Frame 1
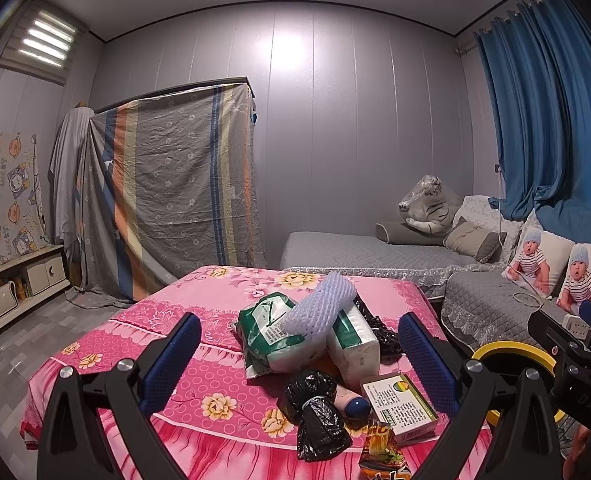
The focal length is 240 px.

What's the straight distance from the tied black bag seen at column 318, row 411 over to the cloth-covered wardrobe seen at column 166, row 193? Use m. About 1.69 meters
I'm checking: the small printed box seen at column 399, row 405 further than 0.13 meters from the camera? Yep
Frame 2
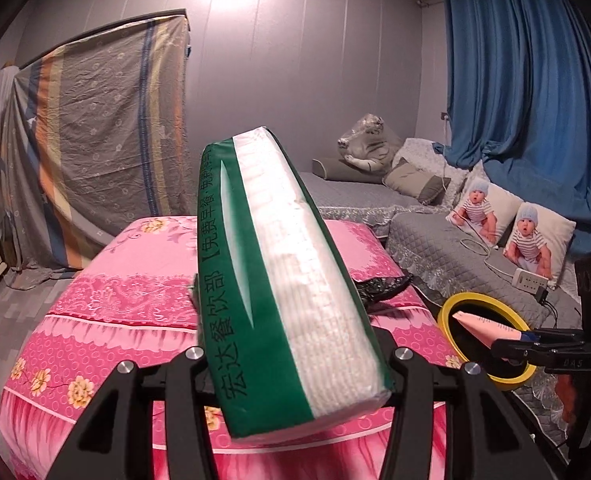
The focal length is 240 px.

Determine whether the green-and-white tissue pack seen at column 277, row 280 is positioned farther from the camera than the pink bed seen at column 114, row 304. Nope
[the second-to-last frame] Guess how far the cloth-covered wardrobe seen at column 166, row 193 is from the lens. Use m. About 1.53 meters
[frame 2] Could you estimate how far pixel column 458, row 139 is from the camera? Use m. About 1.53 meters
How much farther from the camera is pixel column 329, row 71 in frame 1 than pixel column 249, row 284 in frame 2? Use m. 1.78 meters
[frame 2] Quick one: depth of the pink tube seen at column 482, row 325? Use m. About 0.17 meters
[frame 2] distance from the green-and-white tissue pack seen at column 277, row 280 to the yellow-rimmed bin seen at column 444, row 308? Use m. About 0.48 meters
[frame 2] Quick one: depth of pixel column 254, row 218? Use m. About 0.09 meters
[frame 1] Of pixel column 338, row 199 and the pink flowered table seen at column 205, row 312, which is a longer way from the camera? Pixel column 338, row 199
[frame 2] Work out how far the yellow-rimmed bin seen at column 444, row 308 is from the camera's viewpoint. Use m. About 0.42 meters
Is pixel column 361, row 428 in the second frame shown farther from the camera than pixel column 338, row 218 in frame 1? Nope
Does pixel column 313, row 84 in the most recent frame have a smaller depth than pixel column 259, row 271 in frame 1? Nope
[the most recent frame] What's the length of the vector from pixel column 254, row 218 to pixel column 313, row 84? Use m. About 2.13 meters
